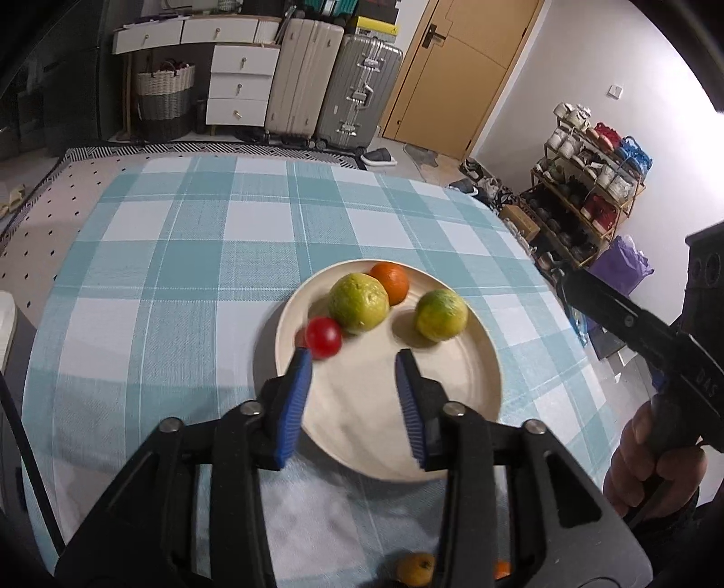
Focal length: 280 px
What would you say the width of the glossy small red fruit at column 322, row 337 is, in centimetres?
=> About 2.7 centimetres
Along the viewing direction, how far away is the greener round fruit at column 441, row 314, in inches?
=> About 8.8 inches
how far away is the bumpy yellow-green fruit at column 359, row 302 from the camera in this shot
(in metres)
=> About 0.201 metres
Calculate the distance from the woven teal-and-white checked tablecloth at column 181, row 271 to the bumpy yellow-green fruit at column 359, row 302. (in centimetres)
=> About 16.5 centimetres
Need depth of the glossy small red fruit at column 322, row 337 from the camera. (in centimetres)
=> About 19.4 centimetres
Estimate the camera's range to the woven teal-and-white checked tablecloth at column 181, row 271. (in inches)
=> About 8.7 inches
